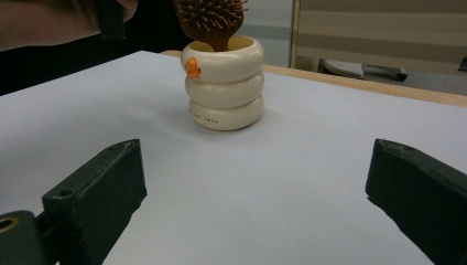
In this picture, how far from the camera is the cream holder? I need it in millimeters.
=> 267mm.
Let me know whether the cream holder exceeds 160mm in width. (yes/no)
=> No.
